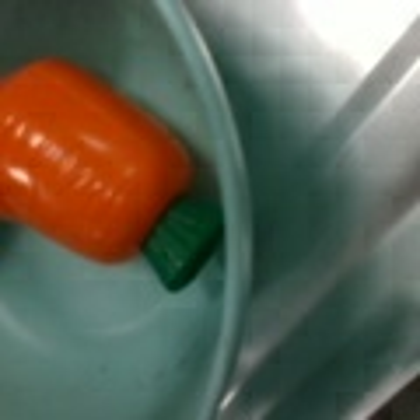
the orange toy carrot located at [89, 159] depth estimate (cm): 10.4
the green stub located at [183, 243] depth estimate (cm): 10.5
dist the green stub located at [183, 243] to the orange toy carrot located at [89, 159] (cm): 2.5
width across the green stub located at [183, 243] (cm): 1.1
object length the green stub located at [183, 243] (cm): 1.8
